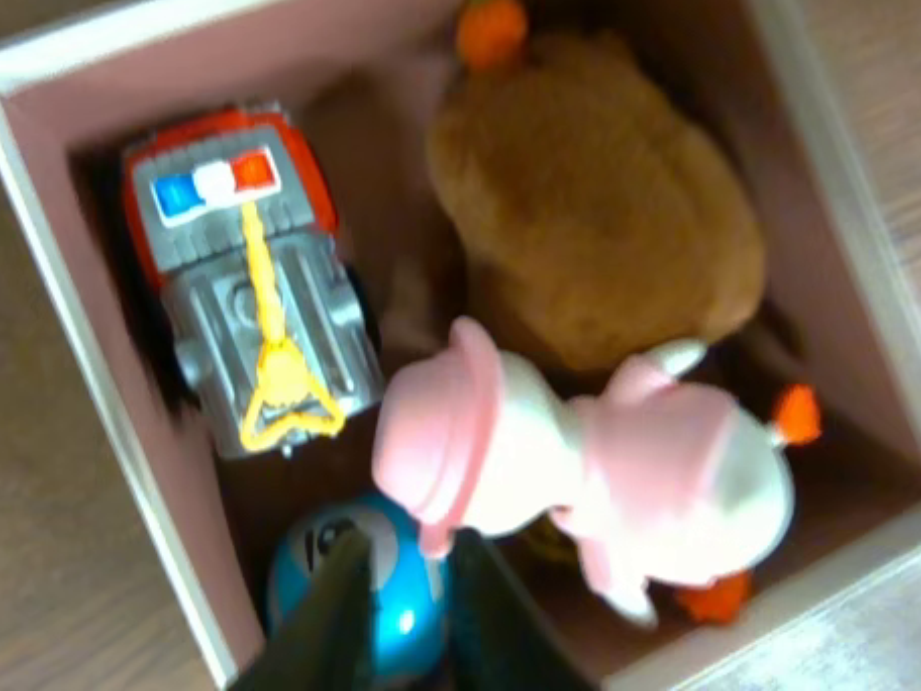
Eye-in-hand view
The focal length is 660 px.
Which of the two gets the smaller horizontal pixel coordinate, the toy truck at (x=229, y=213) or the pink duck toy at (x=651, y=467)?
the toy truck
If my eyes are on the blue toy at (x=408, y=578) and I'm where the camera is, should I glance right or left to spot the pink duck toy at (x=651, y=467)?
right
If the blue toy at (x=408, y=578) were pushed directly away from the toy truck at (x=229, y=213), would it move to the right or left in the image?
right
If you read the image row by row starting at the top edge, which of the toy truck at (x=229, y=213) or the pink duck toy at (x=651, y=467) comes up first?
the toy truck
